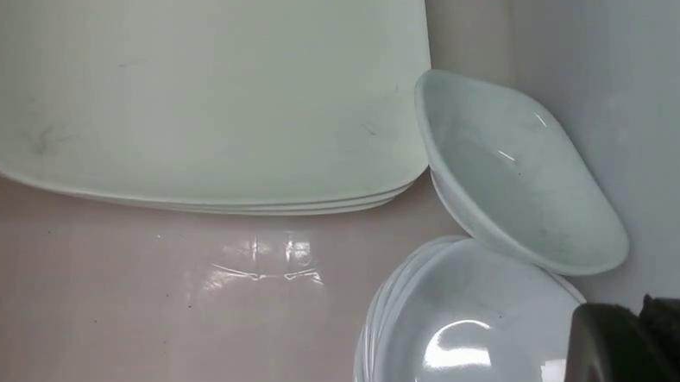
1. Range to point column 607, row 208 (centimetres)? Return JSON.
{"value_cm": 39.8}
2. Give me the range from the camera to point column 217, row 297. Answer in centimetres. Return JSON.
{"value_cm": 39.5}
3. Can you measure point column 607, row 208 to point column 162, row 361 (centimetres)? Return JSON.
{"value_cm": 23.4}
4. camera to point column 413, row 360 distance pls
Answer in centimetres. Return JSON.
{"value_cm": 38.7}
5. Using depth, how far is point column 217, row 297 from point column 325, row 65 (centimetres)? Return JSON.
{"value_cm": 14.0}
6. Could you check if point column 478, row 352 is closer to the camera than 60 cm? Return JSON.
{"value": true}
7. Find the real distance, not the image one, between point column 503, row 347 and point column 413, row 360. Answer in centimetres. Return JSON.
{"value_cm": 4.9}
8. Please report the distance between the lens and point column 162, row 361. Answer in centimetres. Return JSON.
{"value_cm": 37.9}
